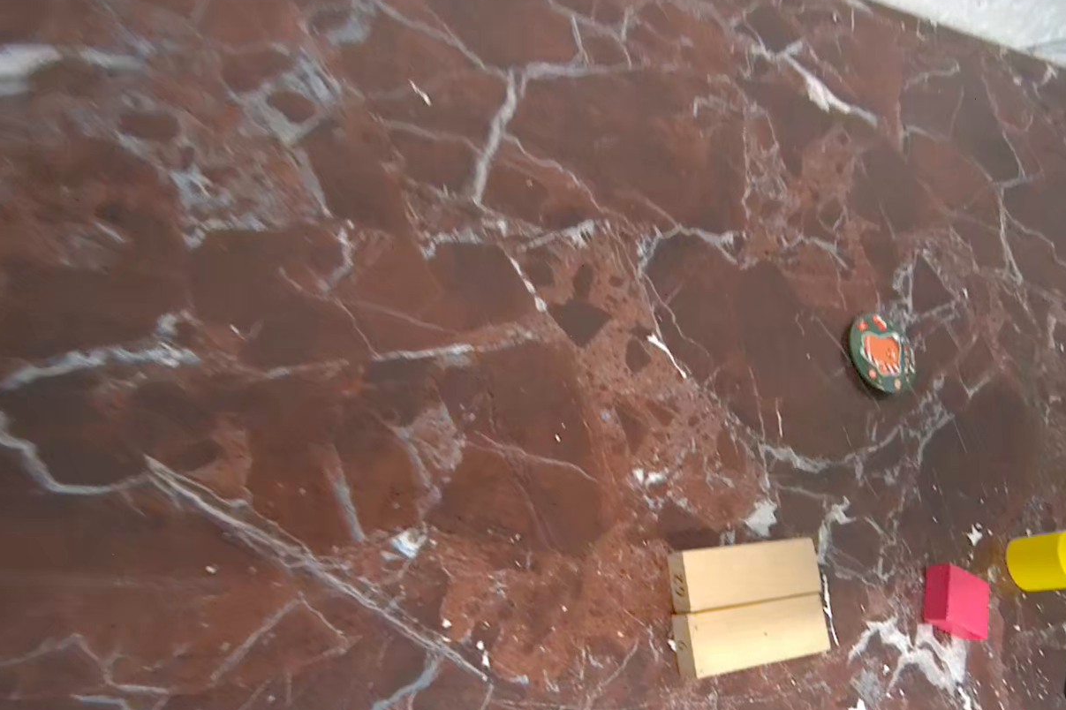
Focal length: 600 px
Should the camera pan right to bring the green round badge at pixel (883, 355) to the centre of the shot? yes
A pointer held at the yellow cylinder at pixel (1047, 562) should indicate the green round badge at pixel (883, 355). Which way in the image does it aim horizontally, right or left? left
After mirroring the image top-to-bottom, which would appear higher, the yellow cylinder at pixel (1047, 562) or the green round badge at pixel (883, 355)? the yellow cylinder
